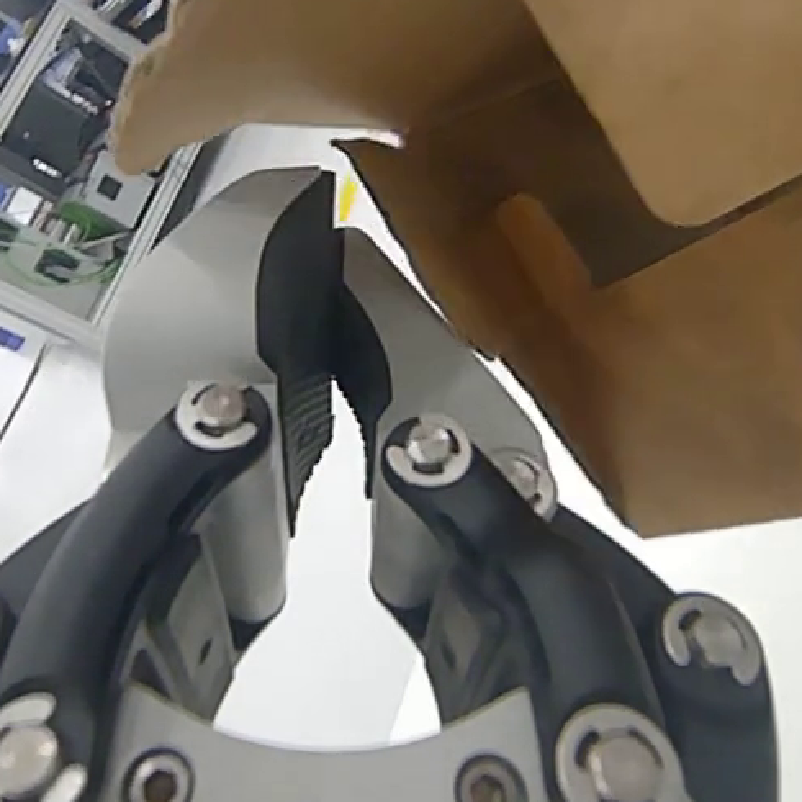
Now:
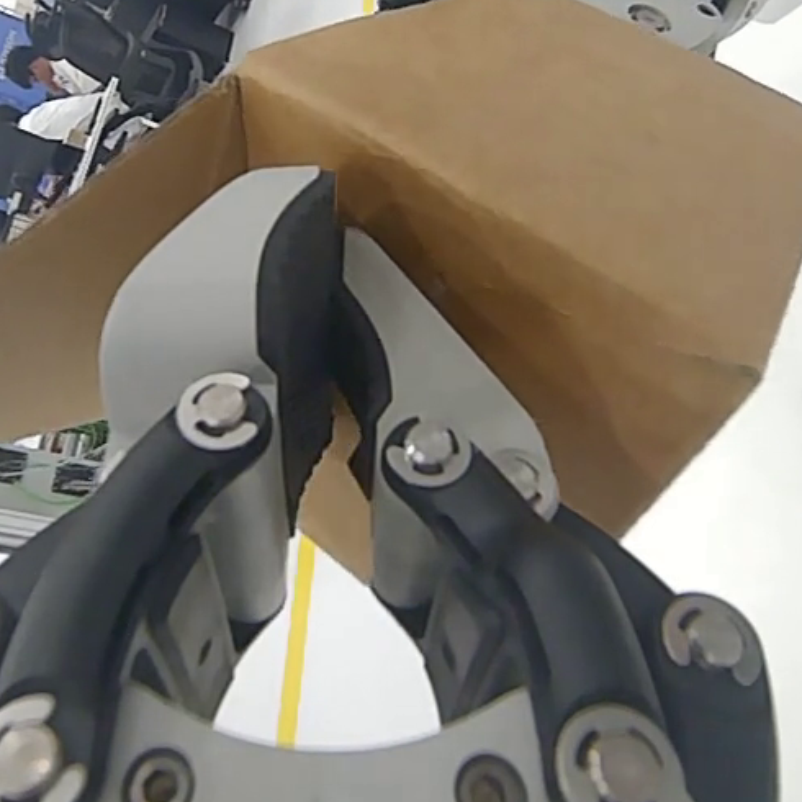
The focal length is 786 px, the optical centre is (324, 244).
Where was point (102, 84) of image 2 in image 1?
out of view
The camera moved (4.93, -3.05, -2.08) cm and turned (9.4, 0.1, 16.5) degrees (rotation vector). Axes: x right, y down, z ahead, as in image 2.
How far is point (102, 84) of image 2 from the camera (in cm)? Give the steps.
Same point in image 1: out of view, so can't triangulate
Depth ≈ 377.8 cm
